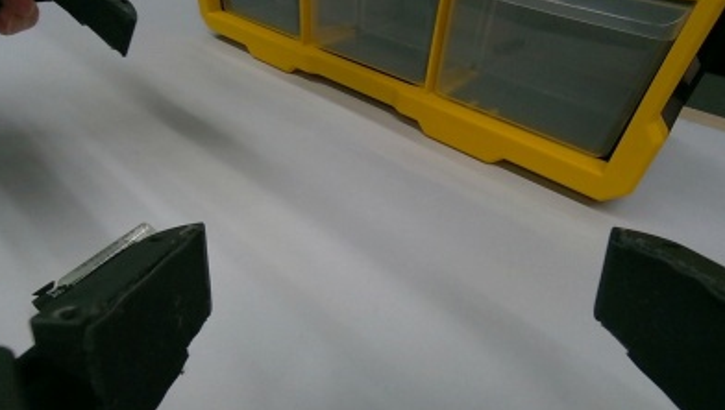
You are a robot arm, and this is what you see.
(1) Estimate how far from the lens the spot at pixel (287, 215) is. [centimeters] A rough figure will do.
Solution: Estimated at 21cm.
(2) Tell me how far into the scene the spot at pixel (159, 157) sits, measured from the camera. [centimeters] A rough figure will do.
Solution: About 24cm.
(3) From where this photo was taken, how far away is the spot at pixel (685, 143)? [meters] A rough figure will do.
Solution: The depth is 0.29m.
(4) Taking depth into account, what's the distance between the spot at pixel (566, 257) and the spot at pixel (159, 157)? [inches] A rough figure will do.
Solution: The distance is about 9in.
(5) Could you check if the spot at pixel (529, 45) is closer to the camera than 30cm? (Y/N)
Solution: Y
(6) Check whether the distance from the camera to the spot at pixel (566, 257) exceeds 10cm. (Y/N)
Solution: Y
